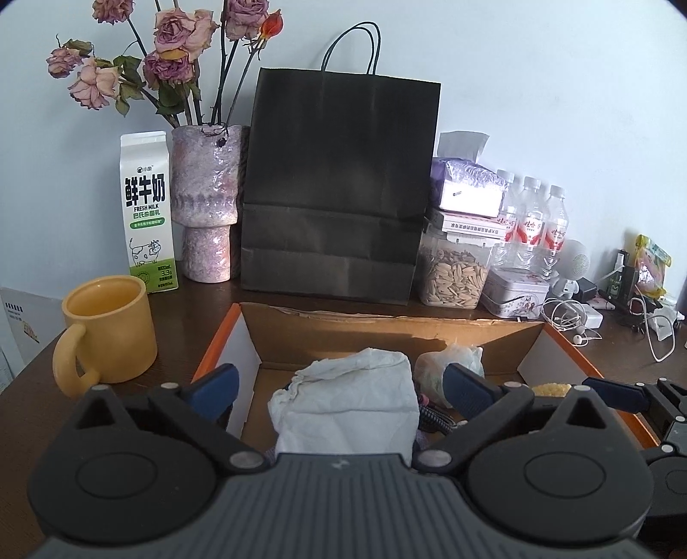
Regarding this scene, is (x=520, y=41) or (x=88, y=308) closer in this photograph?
(x=88, y=308)

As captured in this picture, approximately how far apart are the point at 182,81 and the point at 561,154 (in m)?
0.661

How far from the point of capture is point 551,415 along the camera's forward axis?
7.5 centimetres

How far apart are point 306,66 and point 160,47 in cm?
25.7

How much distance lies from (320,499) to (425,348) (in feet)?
0.892

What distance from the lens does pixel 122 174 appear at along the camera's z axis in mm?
331

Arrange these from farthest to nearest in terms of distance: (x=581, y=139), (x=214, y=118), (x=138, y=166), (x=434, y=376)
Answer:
1. (x=581, y=139)
2. (x=214, y=118)
3. (x=138, y=166)
4. (x=434, y=376)

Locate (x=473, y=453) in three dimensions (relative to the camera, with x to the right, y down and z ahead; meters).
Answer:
(0.030, 0.038, 0.061)

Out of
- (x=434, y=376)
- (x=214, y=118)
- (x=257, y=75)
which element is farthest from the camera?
(x=257, y=75)

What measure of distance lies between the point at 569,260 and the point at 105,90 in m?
0.811

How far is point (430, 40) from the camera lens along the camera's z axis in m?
0.413

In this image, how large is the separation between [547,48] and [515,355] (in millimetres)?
588

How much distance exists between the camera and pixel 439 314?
45.9cm

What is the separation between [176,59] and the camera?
0.854ft

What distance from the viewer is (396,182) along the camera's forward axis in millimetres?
412

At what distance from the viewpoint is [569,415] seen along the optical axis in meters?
0.067

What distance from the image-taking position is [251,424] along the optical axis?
23.7 cm

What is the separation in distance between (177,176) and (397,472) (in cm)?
46.1

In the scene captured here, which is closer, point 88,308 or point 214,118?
point 88,308

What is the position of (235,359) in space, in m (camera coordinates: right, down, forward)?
(-0.085, 0.058, 0.245)

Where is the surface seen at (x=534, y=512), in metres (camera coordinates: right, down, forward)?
(0.034, 0.039, 0.038)

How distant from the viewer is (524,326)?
30.4 centimetres

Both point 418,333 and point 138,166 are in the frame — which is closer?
point 418,333
